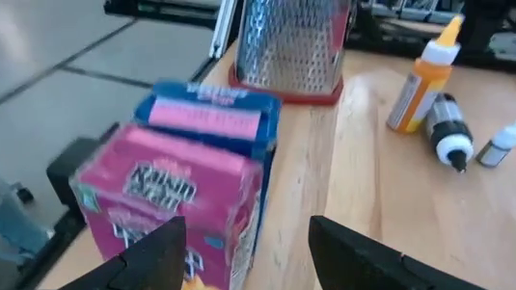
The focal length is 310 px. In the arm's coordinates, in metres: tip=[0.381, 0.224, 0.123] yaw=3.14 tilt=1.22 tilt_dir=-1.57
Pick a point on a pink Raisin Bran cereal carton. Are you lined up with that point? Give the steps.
Pink Raisin Bran cereal carton: at (155, 177)
Spot straight below the gripper: (243, 263)
Error right in the picture ≈ -0.035 m
Error up in the picture ≈ 0.024 m
Picture right, in the arm's axes = (cos(yaw), sin(yaw)) = (cos(3.14), sin(3.14)) = (-1.000, 0.002)
Picture up, in the arm's axes = (-sin(yaw), cos(yaw)) = (-0.002, -1.000)
Move = error right × picture right + error up × picture up = -0.035 × (-1.000, 0.002) + 0.024 × (-0.002, -1.000) = (0.035, -0.024) m
Goal = tip + move = (0.381, 0.224) + (0.035, -0.024) = (0.416, 0.200) m
Distance to move = √(0.035² + (-0.024)²) = 0.042 m
Lined up (within 0.02 m)? 0.042 ≥ 0.02, so no
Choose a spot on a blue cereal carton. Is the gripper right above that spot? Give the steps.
Blue cereal carton: at (227, 117)
Spot straight below the gripper: (243, 263)
Error right in the picture ≈ -0.005 m
Error up in the picture ≈ 0.057 m
Picture right, in the arm's axes = (cos(yaw), sin(yaw)) = (cos(3.14), sin(3.14)) = (-1.000, 0.002)
Picture up, in the arm's axes = (-sin(yaw), cos(yaw)) = (-0.002, -1.000)
Move = error right × picture right + error up × picture up = -0.005 × (-1.000, 0.002) + 0.057 × (-0.002, -1.000) = (0.005, -0.057) m
Goal = tip + move = (0.381, 0.224) + (0.005, -0.057) = (0.386, 0.167) m
Distance to move = √(0.005² + (-0.057)²) = 0.057 m
Lined up (within 0.02 m)? 0.057 ≥ 0.02, so no
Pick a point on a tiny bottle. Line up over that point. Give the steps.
Tiny bottle: at (428, 78)
Spot straight below the gripper: (243, 263)
Error right in the picture ≈ 0.201 m
Error up in the picture ≈ 0.224 m
Picture right, in the arm's axes = (cos(yaw), sin(yaw)) = (cos(3.14), sin(3.14)) = (-1.000, 0.002)
Picture up, in the arm's axes = (-sin(yaw), cos(yaw)) = (-0.002, -1.000)
Move = error right × picture right + error up × picture up = 0.201 × (-1.000, 0.002) + 0.224 × (-0.002, -1.000) = (-0.201, -0.224) m
Goal = tip + move = (0.381, 0.224) + (-0.201, -0.224) = (0.180, 0.000) m
Distance to move = √((-0.201)² + (-0.224)²) = 0.301 m
Lined up before the move (within 0.02 m)? 0.301 ≥ 0.02, so no
